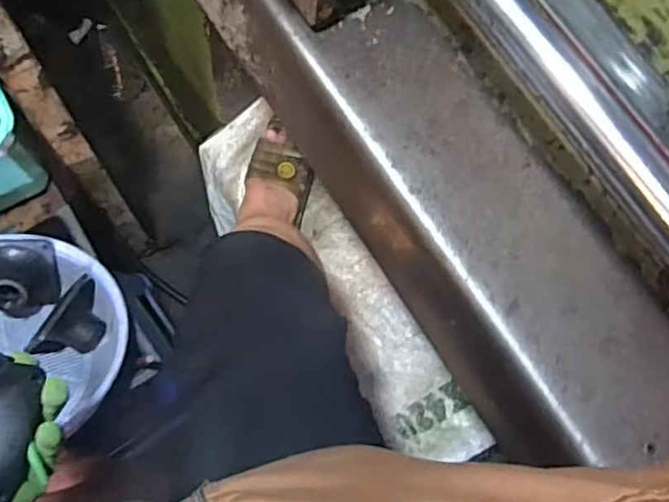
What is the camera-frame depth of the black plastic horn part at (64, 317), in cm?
73.9
